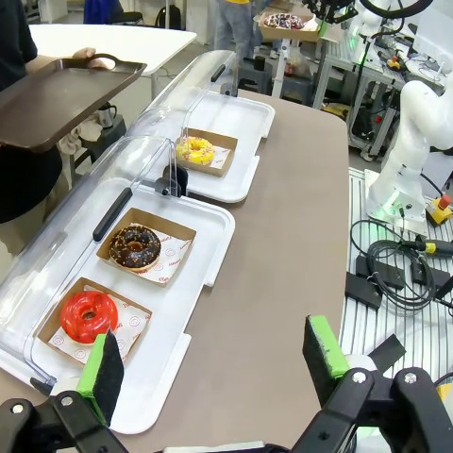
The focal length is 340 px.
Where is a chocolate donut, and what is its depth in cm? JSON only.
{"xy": [136, 244], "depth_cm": 61.4}
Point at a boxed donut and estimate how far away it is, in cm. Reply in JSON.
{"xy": [176, 238], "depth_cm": 64.9}
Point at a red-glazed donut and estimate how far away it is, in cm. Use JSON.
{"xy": [90, 313], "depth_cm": 52.1}
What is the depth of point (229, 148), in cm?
84.0
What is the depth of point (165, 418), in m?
0.452
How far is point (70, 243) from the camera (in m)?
0.415
